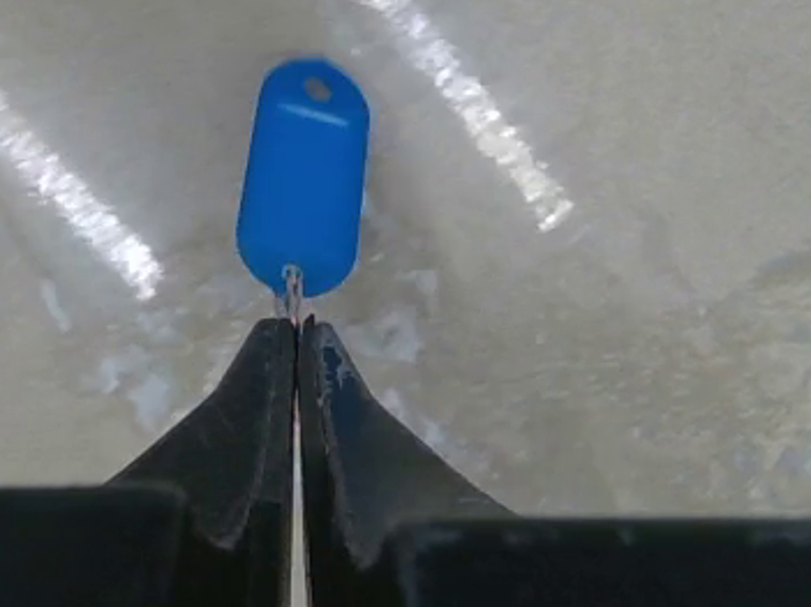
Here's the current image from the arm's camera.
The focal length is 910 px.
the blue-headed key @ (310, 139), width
About 22 mm.

